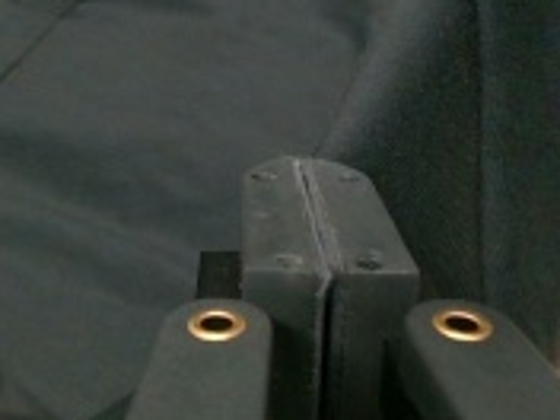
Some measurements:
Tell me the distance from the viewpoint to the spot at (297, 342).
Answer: 83 millimeters
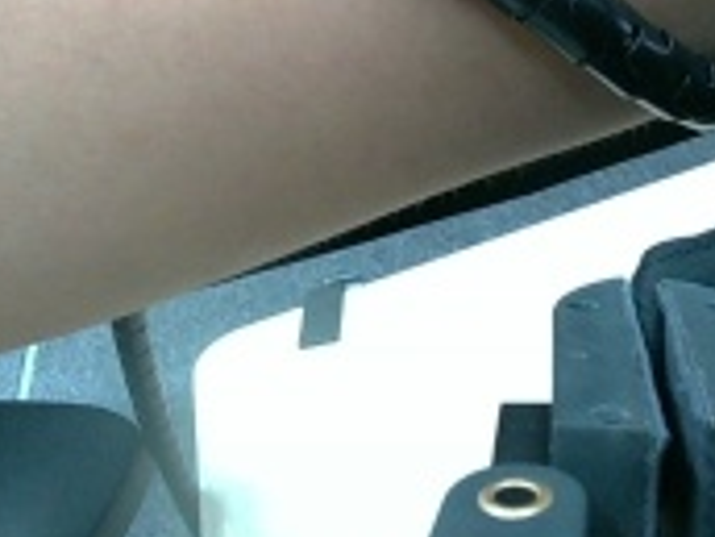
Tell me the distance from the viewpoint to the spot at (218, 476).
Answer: 408 millimeters
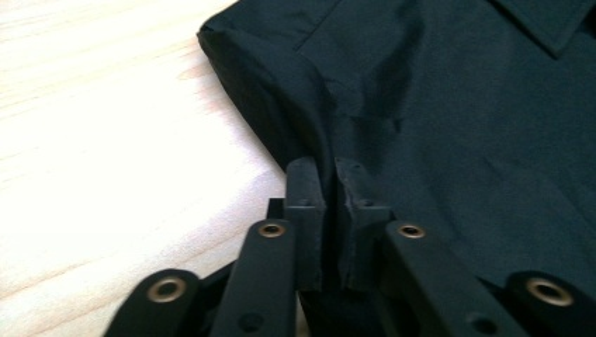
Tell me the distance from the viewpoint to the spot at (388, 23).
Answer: 149 millimeters
